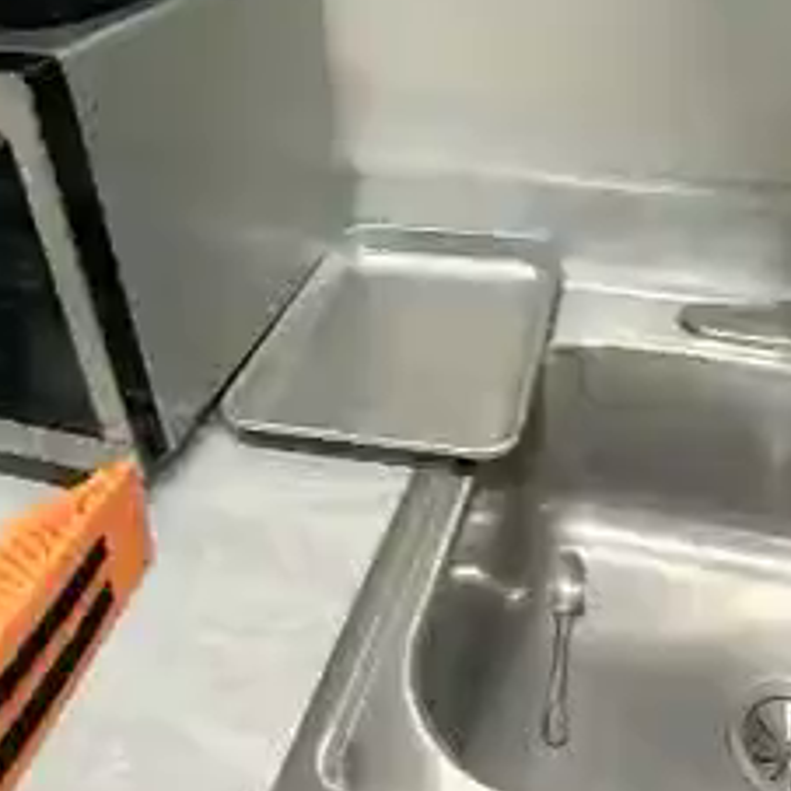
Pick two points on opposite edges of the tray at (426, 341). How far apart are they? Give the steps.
Real size ≈ 21.9 cm
Opposite edges: (278, 328), (543, 353)
Size in pixels = √((543 - 278)² + (353 - 328)²) = 266 px
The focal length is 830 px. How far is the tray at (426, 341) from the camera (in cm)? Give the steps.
Depth = focal length × real size / size in pixels = 830 × 21.9 / 266 = 68.3 cm
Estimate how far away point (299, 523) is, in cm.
55.2
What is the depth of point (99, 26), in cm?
45.6
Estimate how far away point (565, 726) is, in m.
0.623
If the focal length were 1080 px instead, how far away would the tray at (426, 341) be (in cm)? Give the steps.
Depth = focal length × real size / size in pixels = 1080 × 21.9 / 266 = 88.9 cm
